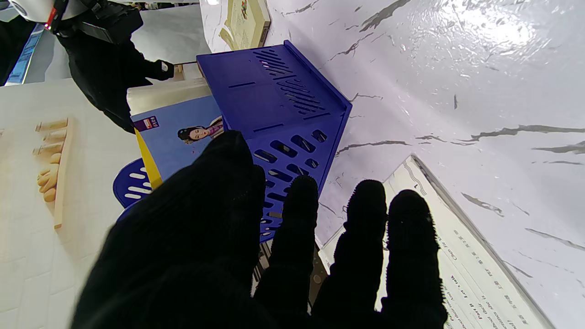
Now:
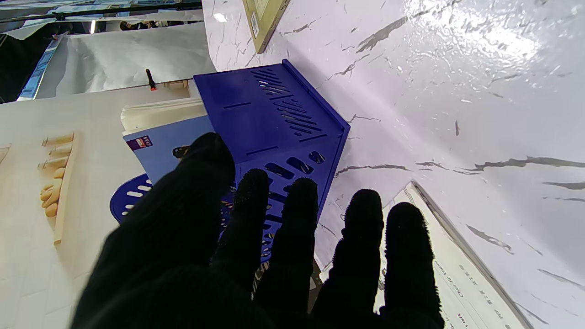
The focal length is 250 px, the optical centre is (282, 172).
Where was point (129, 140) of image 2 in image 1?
[136, 121]
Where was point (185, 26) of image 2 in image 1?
[177, 9]
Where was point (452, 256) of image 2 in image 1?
[447, 222]
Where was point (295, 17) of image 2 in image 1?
out of view
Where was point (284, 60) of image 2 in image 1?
[286, 41]
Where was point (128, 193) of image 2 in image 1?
[130, 174]
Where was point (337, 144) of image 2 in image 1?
[340, 122]
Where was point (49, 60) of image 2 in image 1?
[35, 44]
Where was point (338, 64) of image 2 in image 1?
[342, 44]
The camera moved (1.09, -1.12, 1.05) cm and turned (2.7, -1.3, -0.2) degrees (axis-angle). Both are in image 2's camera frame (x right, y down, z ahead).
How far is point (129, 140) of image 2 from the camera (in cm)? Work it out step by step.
Match in image 1: (136, 121)
Lens distortion: small
With the camera's turn undone = (136, 121) rotated by (-2.7, 1.3, 0.2) degrees = (145, 133)
Disparity in x = 145 - 129 = 16 px
Pixels from centre = 145 - 282 = -137 px
Depth = (focal length * move right - pixels from centre * move ahead) / disparity = (250 * 1.09 - (-137) * 1.05) / 16 = (272.5 - (-143.85)) / 16 = 416.35 / 16 = 26.0 cm
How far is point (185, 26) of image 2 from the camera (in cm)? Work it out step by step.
Match in image 1: (177, 9)
Lens distortion: small
With the camera's turn undone = (177, 9) rotated by (-2.7, 1.3, 0.2) degrees = (187, 26)
Disparity in x = 187 - 185 = 2 px, too small to triangulate
Depth by eye ≈ 269.2 cm
